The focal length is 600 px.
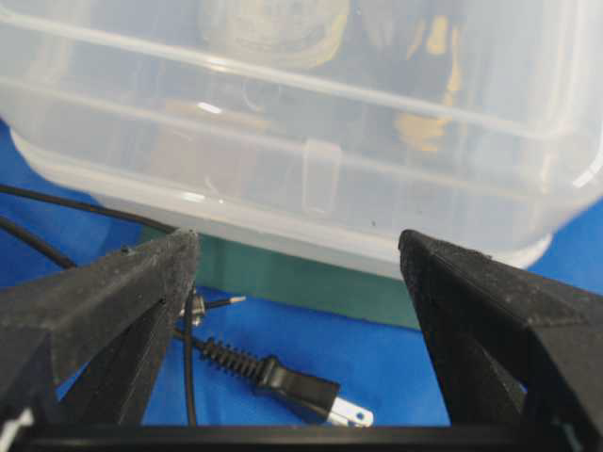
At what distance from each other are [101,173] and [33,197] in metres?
0.090

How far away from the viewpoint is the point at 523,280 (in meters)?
0.116

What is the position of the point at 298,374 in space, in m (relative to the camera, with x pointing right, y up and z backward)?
(0.003, -0.065, -0.255)

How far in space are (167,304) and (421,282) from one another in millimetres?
62

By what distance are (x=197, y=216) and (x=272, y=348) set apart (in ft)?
0.288

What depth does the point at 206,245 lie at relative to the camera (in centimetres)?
28.1

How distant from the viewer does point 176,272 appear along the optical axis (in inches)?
5.90

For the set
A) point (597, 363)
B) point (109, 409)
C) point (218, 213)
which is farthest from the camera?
point (218, 213)

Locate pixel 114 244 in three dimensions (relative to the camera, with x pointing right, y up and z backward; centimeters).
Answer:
(-8.3, -1.0, -28.3)

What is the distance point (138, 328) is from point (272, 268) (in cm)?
14.3

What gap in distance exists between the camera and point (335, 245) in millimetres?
206

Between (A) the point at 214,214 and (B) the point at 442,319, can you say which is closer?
(B) the point at 442,319

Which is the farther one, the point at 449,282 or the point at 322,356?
the point at 322,356

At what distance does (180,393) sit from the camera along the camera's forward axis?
0.264 meters

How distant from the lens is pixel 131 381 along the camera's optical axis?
0.128 meters

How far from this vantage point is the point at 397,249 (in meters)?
0.202

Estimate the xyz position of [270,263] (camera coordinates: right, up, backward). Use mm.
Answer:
(-9, -19, -280)

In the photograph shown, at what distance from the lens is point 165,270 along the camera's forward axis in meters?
0.141

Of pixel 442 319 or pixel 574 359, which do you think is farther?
pixel 442 319

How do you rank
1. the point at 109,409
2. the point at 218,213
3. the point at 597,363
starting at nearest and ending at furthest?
the point at 597,363
the point at 109,409
the point at 218,213

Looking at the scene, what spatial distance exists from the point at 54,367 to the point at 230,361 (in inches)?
6.68

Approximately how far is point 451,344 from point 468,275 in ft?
0.073

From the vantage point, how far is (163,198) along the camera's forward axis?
0.209 m
